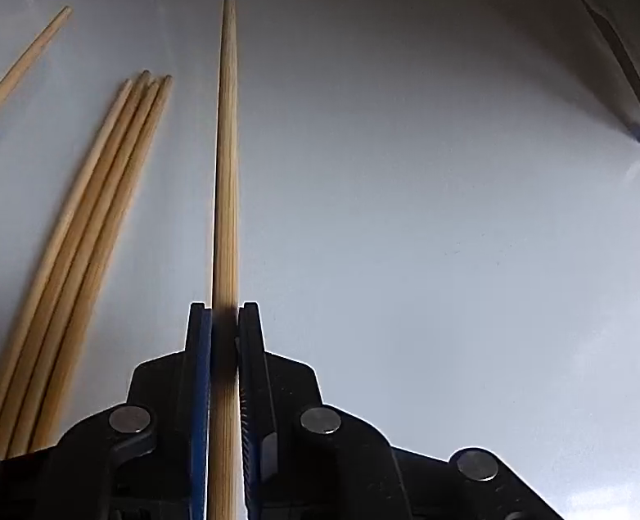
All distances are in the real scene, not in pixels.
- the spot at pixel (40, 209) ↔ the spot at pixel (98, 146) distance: 0.04m
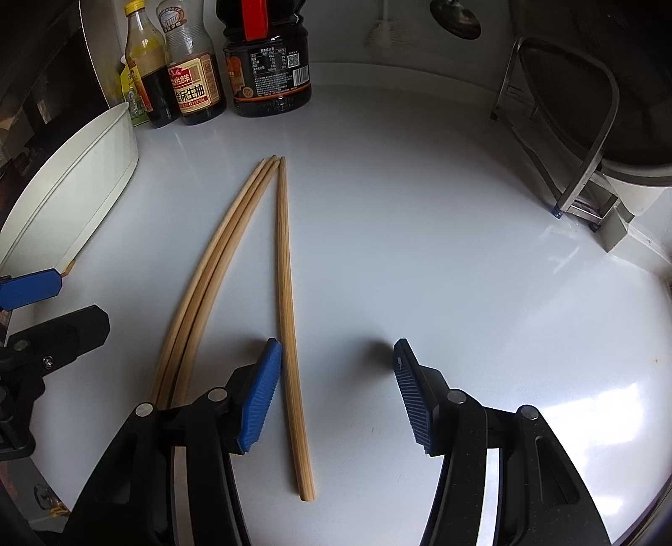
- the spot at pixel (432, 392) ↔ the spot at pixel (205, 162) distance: 0.26m
